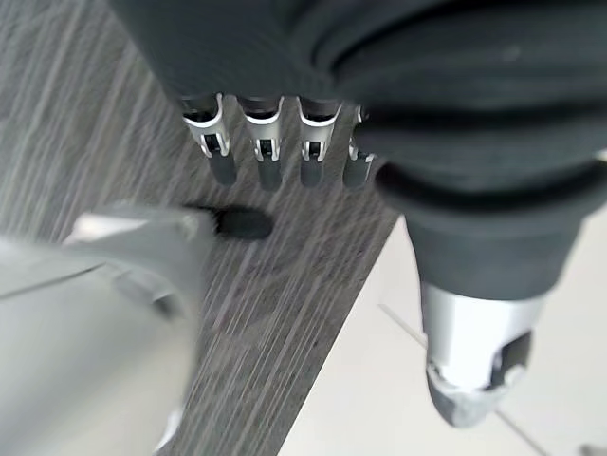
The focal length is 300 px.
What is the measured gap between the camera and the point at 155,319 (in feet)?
0.566

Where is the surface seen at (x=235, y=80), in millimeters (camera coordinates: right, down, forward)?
(-19, -43, 77)

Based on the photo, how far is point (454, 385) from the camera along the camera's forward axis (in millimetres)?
126

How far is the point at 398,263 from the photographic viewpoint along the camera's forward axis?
0.575 metres

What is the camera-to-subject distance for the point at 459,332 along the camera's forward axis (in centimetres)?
11.1

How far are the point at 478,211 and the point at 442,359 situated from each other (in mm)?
82

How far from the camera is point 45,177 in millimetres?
580

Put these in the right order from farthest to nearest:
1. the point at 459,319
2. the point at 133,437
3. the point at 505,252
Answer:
1. the point at 133,437
2. the point at 459,319
3. the point at 505,252

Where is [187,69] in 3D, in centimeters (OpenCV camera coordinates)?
(-3.2, -4.5, 7.6)

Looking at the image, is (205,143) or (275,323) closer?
(205,143)

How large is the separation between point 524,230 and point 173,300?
20.0 centimetres

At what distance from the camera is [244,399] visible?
0.702 meters

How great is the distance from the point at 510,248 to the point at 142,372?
167 mm

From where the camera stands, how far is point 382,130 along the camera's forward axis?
62 mm

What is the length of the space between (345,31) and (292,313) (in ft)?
2.170

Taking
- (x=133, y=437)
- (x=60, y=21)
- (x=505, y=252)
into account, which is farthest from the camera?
(x=60, y=21)

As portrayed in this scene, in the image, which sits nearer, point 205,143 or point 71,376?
point 71,376

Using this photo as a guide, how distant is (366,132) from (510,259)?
5.7 cm

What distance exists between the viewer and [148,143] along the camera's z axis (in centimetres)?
59.1

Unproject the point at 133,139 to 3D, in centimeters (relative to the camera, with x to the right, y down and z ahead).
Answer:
(-35.1, -21.1, 58.6)

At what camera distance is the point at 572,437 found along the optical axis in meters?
0.249

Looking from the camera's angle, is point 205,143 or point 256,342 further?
point 256,342

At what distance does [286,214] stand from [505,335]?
1.834 ft
